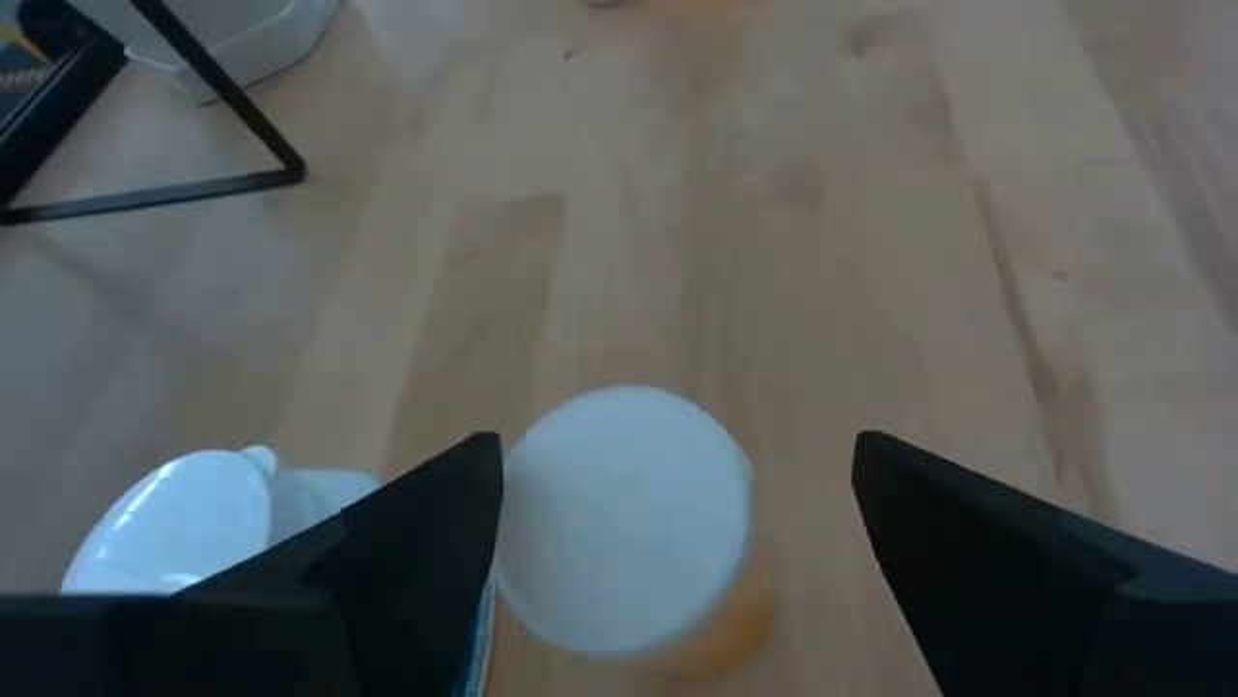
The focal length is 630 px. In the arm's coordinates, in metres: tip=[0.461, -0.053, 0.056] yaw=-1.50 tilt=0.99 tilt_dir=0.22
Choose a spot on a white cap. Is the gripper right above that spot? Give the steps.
White cap: at (623, 521)
Where the gripper would land: (682, 463)
Gap right in the picture ≈ -0.010 m
Gap up in the picture ≈ -0.012 m
Picture right, in the arm's axes = (cos(yaw), sin(yaw)) = (cos(-1.50), sin(-1.50)) = (0.071, -0.997)
Picture up, in the arm's axes = (-sin(yaw), cos(yaw)) = (0.997, 0.071)
Move = gap right · picture right + gap up · picture up = -0.010 · (0.071, -0.997) + (-0.012) · (0.997, 0.071) = (-0.013, 0.009) m
Target = tip + move = (0.461, -0.053) + (-0.013, 0.009) = (0.448, -0.044) m
Length of the move = √((-0.013)² + 0.009²) = 0.016 m
Lined up (within 0.02 m)? 0.016 < 0.02, so yes
